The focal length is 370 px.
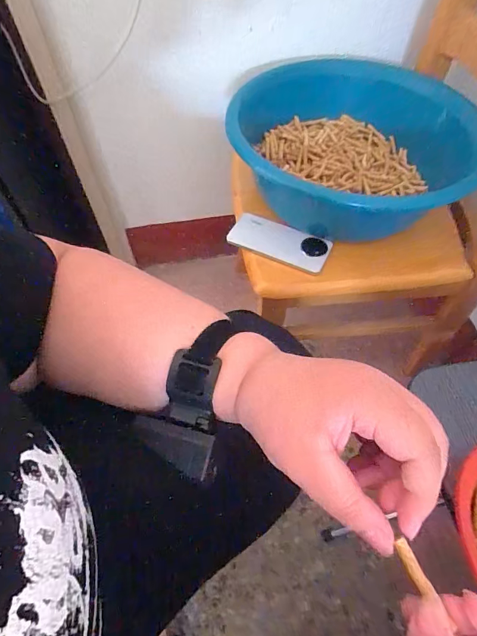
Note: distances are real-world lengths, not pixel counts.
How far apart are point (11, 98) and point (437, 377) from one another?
96.0cm

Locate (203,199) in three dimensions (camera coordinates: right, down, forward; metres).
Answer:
(-0.093, -0.320, 0.996)

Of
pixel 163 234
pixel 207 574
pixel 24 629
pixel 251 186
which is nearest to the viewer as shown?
pixel 24 629

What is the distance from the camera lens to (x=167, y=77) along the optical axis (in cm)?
87.5

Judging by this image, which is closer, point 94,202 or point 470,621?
point 470,621

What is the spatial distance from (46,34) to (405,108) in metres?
0.680

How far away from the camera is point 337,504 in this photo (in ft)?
0.713

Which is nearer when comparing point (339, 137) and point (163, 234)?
point (339, 137)

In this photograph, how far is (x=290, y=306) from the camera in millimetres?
618

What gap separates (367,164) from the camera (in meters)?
0.683

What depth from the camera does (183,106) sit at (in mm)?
974

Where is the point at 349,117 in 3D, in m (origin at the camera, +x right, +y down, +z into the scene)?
(0.215, -0.390, 0.717)

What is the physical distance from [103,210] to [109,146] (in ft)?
0.607

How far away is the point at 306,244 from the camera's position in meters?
0.606

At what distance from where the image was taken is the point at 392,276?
0.583 metres

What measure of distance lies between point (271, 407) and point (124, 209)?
0.903 metres

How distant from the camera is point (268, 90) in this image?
2.136 ft

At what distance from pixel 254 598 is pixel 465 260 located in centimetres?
70.6

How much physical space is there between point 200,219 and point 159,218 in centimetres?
11.2

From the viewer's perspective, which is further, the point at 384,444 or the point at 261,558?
the point at 261,558

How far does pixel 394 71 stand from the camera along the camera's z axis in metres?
0.629

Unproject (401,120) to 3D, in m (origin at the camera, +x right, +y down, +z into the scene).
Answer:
(0.300, -0.365, 0.682)

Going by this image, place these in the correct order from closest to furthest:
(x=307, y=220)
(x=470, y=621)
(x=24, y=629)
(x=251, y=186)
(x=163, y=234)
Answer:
(x=24, y=629) → (x=470, y=621) → (x=307, y=220) → (x=251, y=186) → (x=163, y=234)
